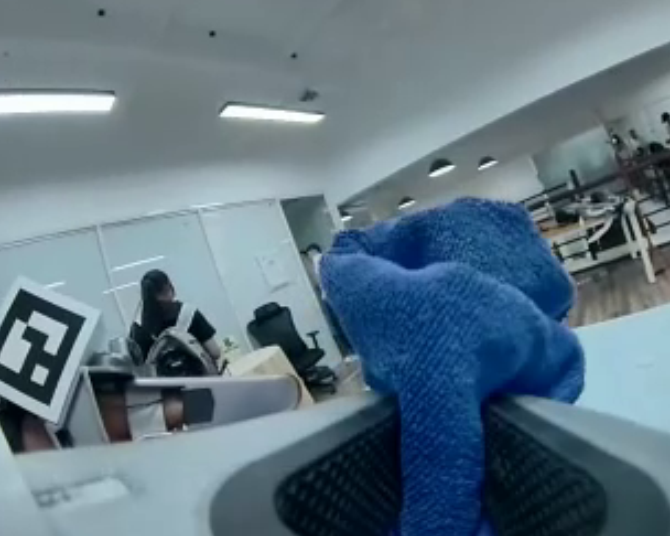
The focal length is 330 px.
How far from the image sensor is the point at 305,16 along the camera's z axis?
2911 mm

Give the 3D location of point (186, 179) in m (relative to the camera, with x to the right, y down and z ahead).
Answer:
(-1.712, -0.939, 3.768)

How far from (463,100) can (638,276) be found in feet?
9.483

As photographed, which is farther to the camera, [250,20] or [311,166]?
[311,166]

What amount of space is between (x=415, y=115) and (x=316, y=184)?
1803 millimetres

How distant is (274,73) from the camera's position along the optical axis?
3590mm

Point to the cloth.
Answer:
(448, 316)

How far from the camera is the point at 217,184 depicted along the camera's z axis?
401.0 cm

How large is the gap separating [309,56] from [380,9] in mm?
1001

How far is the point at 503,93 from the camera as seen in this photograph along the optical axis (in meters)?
3.190

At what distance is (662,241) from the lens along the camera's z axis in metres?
2.367

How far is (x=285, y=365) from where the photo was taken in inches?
115.48

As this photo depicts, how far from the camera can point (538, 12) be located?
259.8 centimetres

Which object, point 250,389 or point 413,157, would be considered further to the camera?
point 413,157

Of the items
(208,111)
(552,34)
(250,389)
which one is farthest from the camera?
(208,111)

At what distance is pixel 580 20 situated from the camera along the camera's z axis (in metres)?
2.332

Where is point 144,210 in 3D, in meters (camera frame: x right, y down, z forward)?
(-1.976, -0.529, 3.404)

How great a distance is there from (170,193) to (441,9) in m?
3.636
